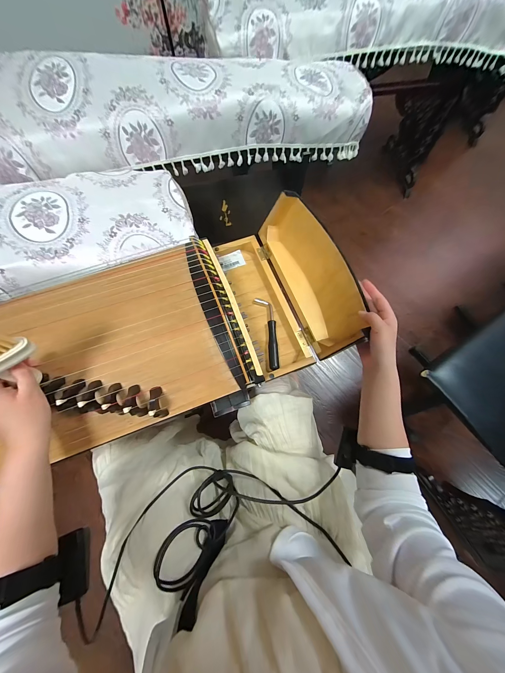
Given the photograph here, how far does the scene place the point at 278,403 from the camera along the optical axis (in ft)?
1.68

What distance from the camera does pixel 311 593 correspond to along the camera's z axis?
0.22 meters

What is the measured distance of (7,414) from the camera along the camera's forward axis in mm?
276

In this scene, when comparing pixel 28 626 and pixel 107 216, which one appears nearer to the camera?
pixel 28 626

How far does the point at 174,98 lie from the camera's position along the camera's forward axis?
1.771 feet

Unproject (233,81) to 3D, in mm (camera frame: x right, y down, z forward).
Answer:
(-46, -610, 559)

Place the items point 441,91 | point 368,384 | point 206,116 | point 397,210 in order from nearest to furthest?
point 368,384
point 206,116
point 441,91
point 397,210

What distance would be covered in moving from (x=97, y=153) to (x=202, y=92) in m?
0.29

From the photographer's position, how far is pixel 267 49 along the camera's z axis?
70.3 centimetres

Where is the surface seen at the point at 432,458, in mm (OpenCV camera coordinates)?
(760, 515, 988)

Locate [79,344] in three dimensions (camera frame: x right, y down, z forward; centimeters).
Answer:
(-28.4, 1.3, 38.3)

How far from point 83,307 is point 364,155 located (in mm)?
1606

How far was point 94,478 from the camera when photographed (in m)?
0.46

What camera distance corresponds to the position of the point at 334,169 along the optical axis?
1361 mm

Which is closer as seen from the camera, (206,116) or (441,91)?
(206,116)

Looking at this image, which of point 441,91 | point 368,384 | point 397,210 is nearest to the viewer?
point 368,384

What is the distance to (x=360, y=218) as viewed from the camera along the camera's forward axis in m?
1.41

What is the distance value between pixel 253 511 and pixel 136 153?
854 mm

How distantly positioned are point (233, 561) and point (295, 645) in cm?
17.5

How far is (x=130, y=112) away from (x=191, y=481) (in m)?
0.83

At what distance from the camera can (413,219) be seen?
1.68m

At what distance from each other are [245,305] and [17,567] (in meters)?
0.47

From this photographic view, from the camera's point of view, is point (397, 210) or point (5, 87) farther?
point (397, 210)
